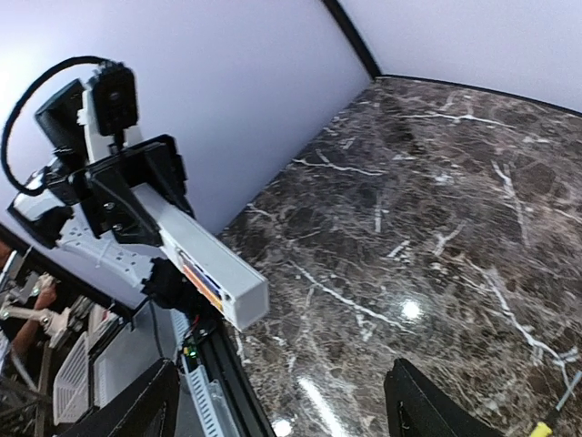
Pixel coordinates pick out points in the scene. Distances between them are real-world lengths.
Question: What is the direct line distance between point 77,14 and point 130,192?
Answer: 59.1 cm

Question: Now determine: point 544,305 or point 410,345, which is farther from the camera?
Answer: point 410,345

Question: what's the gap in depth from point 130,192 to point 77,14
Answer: 25.8 cm

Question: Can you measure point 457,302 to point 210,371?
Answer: 43.5 cm

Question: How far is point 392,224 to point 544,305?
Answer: 26.9 cm

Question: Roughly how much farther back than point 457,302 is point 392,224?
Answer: 14.0 cm

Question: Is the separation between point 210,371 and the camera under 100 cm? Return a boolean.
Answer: true

